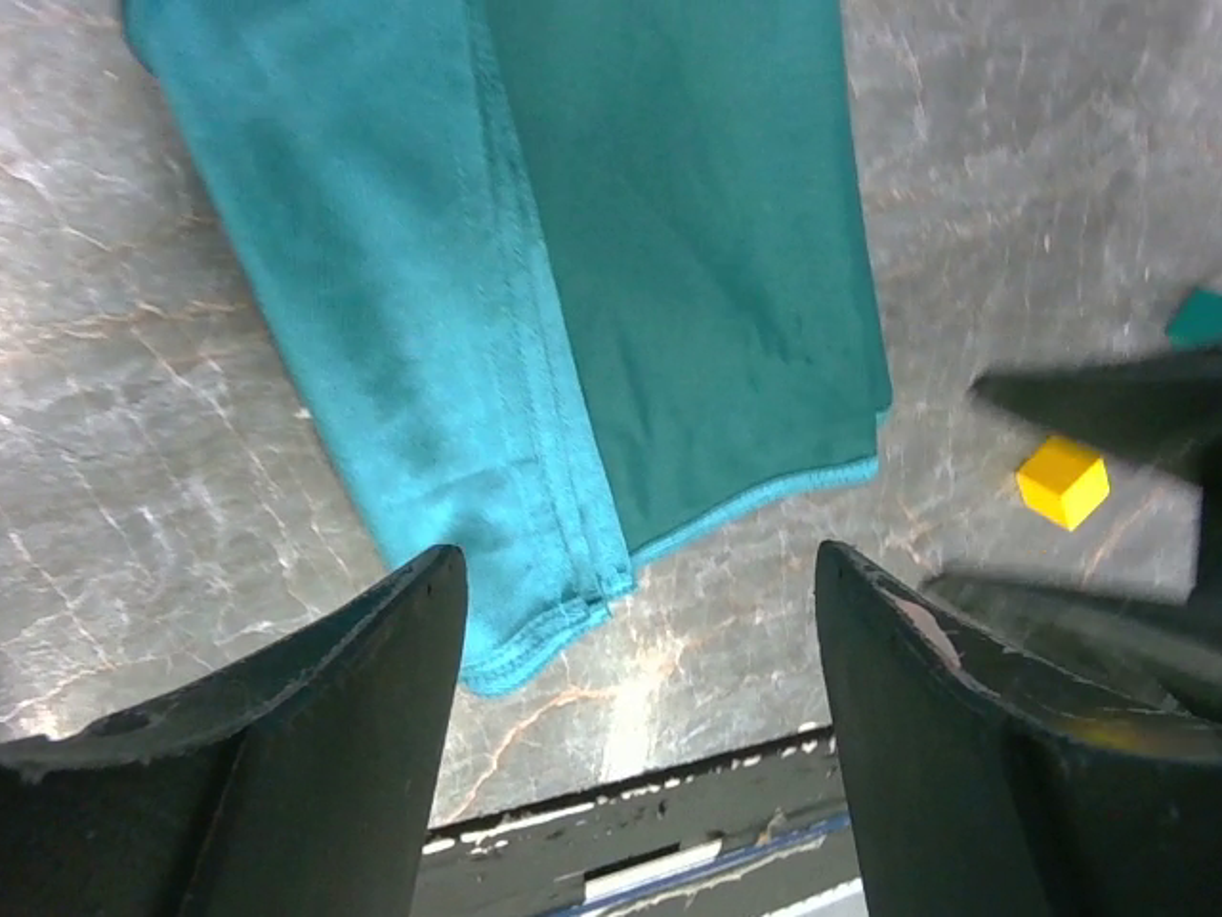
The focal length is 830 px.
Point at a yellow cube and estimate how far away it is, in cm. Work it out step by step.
Position in the image: (1064, 486)
Edge pixels: (1036, 453), (1093, 510)
Size in the image = √((1093 - 1036)² + (510 - 453)²) = 81 px
Physical size ≈ 3.4 cm
Depth = focal length × physical size / size in the image = 830 × 3.4 / 81 = 34.8 cm
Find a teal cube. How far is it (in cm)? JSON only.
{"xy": [1215, 316], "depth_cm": 36.4}
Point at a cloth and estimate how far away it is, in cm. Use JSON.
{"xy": [535, 186], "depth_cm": 20.7}
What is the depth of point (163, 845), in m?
0.056
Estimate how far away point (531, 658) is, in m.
0.257
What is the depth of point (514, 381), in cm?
22.7
